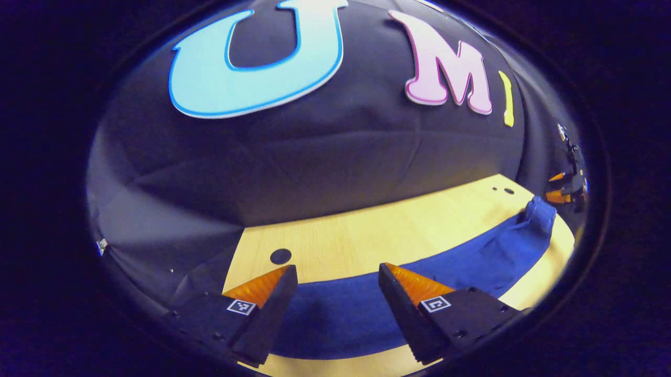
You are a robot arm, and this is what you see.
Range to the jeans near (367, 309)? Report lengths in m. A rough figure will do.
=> 0.21 m
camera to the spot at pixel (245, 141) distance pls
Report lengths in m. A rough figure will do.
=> 0.24 m
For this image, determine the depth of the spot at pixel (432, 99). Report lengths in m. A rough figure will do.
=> 0.25 m
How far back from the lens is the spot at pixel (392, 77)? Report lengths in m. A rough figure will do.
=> 0.22 m
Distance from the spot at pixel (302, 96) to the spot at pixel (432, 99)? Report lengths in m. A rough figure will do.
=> 0.26 m
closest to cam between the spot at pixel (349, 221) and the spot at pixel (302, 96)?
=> the spot at pixel (302, 96)
